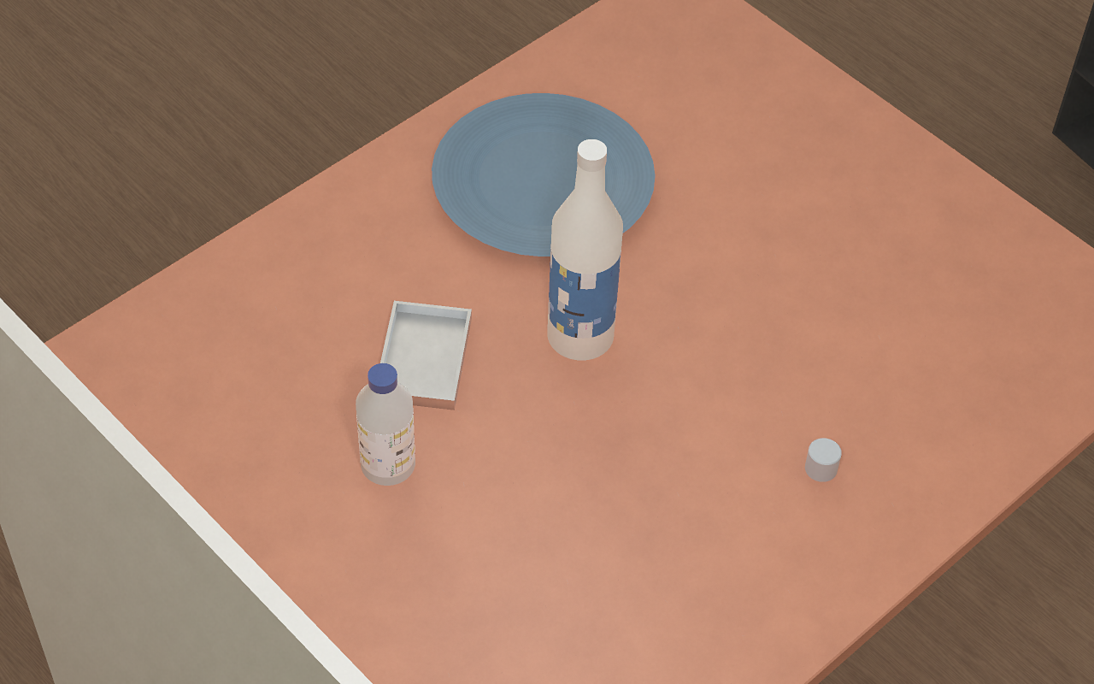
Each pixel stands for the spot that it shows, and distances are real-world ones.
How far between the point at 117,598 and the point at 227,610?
36.2 cm

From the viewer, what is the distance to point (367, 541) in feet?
6.87

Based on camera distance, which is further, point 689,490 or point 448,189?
point 448,189

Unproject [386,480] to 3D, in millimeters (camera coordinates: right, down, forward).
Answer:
(-171, 147, 2131)

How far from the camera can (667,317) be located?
2.29m

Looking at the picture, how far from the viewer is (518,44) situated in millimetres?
3791

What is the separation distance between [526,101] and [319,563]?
0.70 meters

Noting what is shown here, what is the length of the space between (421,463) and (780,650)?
1.423 ft

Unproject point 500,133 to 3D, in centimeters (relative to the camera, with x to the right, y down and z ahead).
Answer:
(-5.7, -25.6, 245.8)

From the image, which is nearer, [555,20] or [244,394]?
[244,394]

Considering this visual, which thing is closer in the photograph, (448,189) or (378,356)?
(378,356)

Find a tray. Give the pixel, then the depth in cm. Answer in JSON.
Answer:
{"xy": [427, 350], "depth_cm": 225.0}

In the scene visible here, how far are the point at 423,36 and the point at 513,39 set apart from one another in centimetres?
17.0

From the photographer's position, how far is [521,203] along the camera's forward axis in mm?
2391

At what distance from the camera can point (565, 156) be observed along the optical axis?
8.008 feet

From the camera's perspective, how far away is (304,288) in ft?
7.56

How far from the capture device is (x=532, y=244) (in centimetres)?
234.0

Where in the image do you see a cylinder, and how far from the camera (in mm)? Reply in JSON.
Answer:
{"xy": [823, 459], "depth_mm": 2134}

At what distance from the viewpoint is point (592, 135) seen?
8.067 ft
